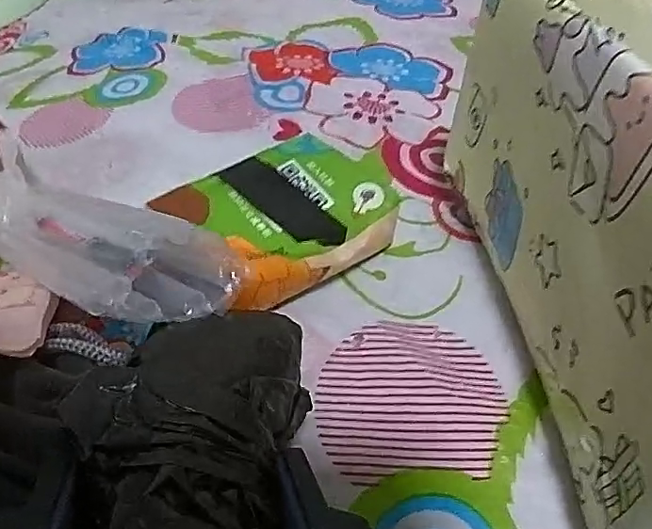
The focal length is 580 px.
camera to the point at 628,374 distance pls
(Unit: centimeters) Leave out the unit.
11.4

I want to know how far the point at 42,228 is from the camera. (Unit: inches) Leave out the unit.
6.4

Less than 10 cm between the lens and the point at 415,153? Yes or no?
no

